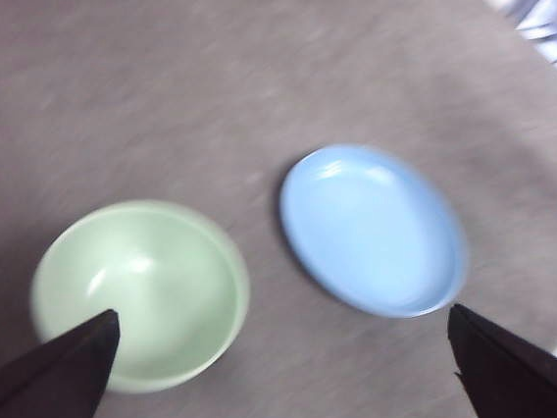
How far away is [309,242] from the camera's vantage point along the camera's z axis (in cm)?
43.5

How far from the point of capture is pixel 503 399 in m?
0.094

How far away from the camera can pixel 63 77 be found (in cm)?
45.7

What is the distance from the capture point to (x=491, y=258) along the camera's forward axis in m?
0.520

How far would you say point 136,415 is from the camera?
0.314 metres

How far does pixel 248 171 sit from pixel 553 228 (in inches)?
16.62

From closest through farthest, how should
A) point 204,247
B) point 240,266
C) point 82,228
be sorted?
point 82,228
point 204,247
point 240,266

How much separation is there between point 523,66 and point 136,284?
823mm

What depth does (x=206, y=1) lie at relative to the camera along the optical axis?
61.5 cm

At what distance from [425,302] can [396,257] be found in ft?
0.186

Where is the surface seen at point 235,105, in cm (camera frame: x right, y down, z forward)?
(-4.9, -12.0, 51.9)

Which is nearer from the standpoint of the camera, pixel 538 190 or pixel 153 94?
pixel 153 94

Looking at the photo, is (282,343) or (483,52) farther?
(483,52)

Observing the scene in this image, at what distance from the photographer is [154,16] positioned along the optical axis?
559 millimetres

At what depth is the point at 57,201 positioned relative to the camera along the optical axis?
382 millimetres

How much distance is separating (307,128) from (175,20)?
0.716ft

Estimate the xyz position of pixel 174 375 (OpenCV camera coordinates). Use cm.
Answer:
(-6.8, 10.9, 29.3)

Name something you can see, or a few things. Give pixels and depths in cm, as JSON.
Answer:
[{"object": "bowl", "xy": [141, 292], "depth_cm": 35.5}]
